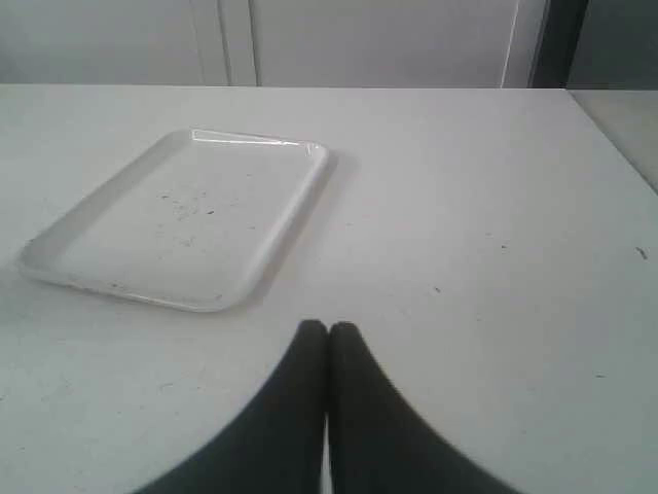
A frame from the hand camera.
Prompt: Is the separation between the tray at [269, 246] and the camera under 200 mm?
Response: No.

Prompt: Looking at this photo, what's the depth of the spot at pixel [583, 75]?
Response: 96.0 cm.

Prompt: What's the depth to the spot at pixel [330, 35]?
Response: 103.3 cm.

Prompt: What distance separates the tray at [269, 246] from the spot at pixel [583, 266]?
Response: 24.2 cm.

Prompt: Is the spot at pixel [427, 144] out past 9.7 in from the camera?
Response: Yes.

